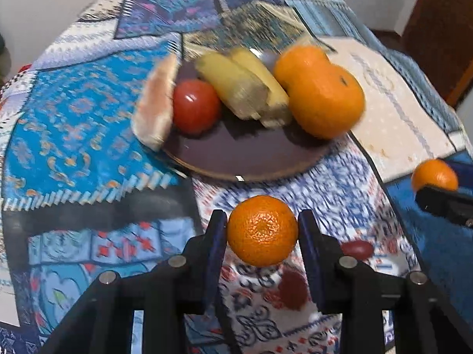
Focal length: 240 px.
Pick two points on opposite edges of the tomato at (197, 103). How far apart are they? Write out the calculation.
Actual size ≈ 5.0 cm
Endpoints: (197, 79), (197, 135)
Size in pixels = 135 - 79 = 56 px
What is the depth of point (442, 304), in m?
0.047
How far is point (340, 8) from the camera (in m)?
0.466
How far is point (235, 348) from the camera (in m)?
0.117
